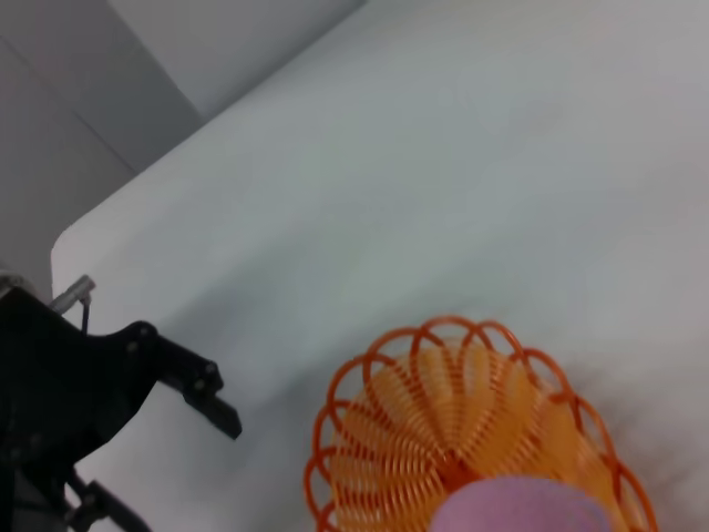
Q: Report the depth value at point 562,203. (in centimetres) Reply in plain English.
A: Roughly 39.7 cm from the viewpoint.
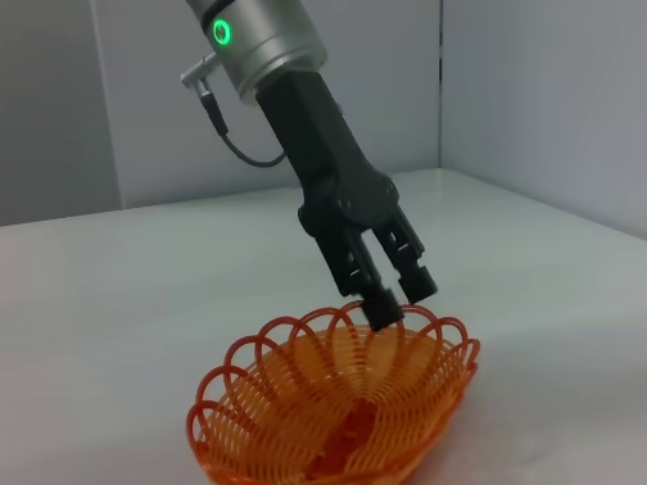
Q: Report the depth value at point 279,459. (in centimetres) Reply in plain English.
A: Roughly 37.7 cm from the viewpoint.
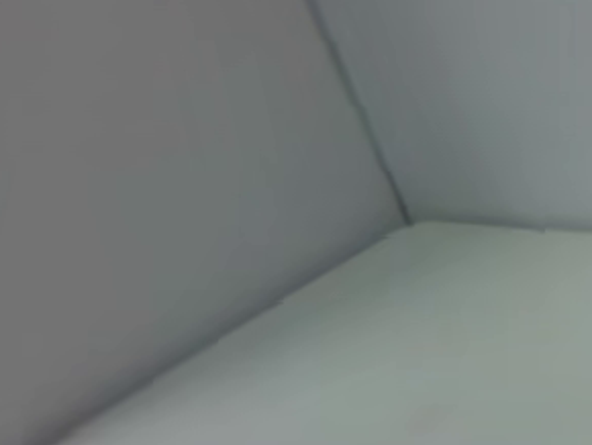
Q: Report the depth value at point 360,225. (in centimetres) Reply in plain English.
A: Roughly 100.4 cm from the viewpoint.
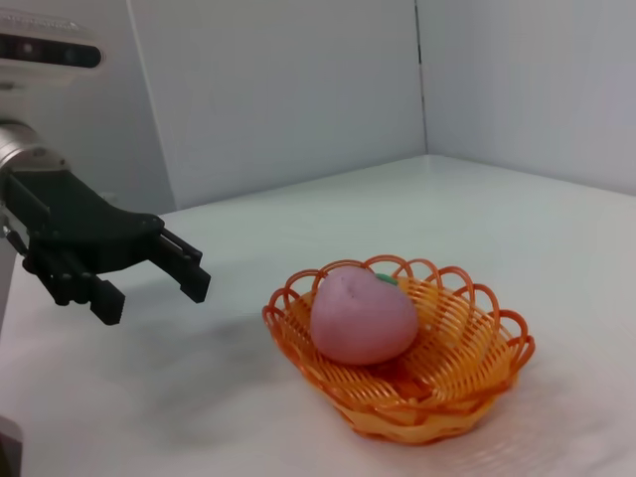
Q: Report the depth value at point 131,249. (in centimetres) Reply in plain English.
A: Roughly 38.8 cm from the viewpoint.
